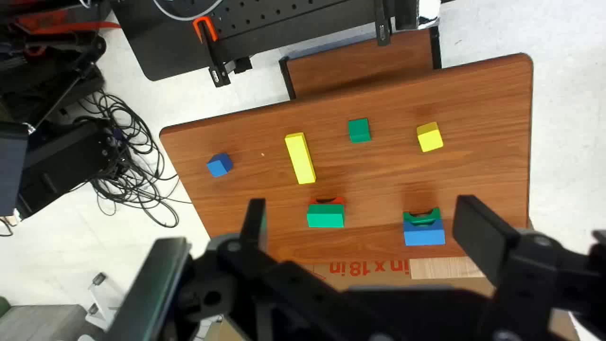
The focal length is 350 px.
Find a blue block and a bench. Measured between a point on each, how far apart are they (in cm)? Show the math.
Blue block: at (219, 165), depth ≈ 61.0 cm
Bench: at (378, 175), depth ≈ 58.8 cm
Gap across the image ≈ 27.6 cm
Depth gap = 61.0 - 58.8 = 2.2 cm
Distance = sqrt(gap across the image^2 + depth gap^2) = sqrt(27.6^2 + 2.2^2) = 27.7 cm
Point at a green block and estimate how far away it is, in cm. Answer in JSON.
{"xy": [325, 216], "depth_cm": 59.7}
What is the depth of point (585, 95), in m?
1.090
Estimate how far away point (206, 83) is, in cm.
141.8
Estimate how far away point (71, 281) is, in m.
2.707
